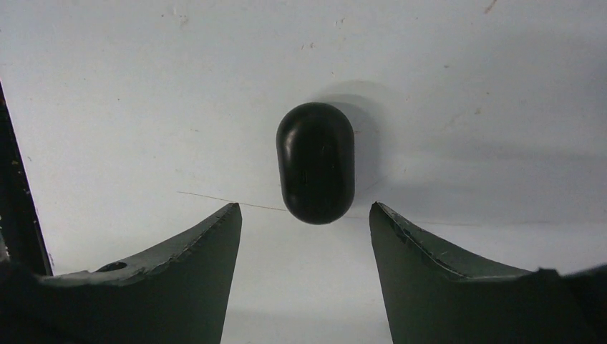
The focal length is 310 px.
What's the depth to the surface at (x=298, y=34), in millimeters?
The surface at (x=298, y=34) sits 148mm from the camera.

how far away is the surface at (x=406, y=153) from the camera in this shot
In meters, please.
The surface at (x=406, y=153) is at a depth of 0.17m.

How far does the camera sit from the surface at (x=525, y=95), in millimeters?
Relative to the camera, the surface at (x=525, y=95) sits at a depth of 156mm.

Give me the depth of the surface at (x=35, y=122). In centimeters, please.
Seen from the camera, the surface at (x=35, y=122) lies at a depth of 17cm.

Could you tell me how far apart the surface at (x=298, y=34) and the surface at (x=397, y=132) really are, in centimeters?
Between the surface at (x=298, y=34) and the surface at (x=397, y=132), the distance is 7cm.

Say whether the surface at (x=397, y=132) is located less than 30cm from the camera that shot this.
Yep.

